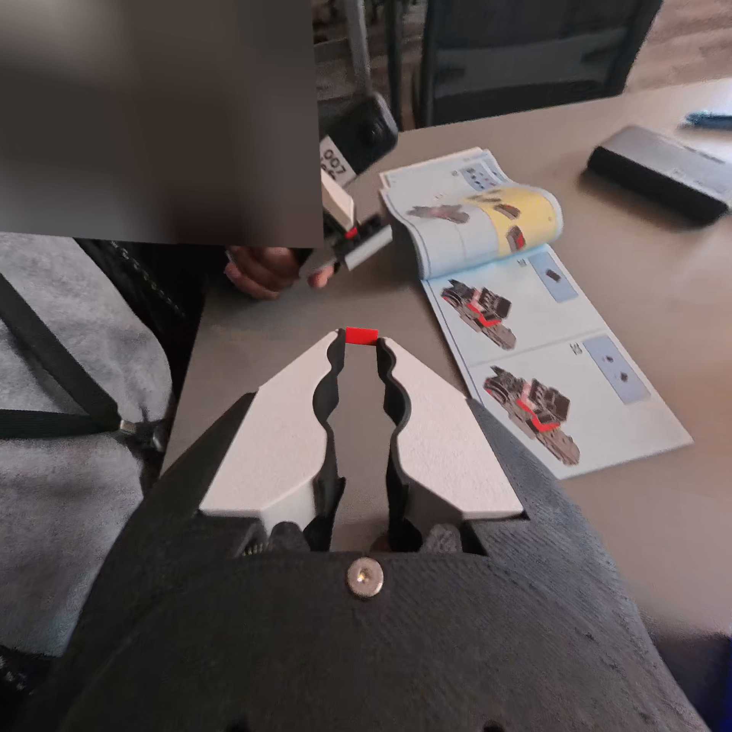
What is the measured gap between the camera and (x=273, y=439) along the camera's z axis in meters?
0.080

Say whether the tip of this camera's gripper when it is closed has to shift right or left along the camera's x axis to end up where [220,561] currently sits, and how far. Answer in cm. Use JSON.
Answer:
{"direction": "left", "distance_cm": 2.5}

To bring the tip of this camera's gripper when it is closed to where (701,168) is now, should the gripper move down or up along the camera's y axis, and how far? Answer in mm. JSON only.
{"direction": "up", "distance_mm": 167}

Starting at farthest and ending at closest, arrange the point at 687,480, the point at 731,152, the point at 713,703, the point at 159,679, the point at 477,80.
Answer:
the point at 477,80 → the point at 731,152 → the point at 687,480 → the point at 713,703 → the point at 159,679

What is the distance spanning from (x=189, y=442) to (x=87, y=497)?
0.230ft

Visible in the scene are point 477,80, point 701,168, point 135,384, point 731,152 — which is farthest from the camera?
point 477,80

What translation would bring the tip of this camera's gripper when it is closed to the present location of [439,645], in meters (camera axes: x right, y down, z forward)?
(0.012, 0.054, -0.109)

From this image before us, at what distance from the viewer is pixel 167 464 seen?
25.7 cm

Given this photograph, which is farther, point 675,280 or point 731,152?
point 731,152

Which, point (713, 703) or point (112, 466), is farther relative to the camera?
point (112, 466)

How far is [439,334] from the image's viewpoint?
0.272m

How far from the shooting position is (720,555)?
18.2cm

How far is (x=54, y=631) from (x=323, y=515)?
0.571 feet

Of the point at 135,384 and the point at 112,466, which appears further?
the point at 135,384

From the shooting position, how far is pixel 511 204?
278 millimetres

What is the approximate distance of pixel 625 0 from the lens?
0.613m

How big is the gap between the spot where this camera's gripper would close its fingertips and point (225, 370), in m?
0.185

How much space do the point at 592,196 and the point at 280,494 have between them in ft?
1.338

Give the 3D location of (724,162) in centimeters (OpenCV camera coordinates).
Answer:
(33.0, -18.7, 28.2)

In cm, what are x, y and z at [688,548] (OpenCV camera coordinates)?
(19.5, 11.0, 18.5)

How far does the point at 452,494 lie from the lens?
68 mm

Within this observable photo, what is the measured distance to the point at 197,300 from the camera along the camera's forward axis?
0.362 meters

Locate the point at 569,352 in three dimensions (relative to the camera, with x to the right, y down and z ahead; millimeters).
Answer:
(164, -11, 247)

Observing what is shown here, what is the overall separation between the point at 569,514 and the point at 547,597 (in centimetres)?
2.2

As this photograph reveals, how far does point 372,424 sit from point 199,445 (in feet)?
0.575

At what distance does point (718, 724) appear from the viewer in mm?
154

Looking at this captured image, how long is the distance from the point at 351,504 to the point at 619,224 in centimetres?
35.6
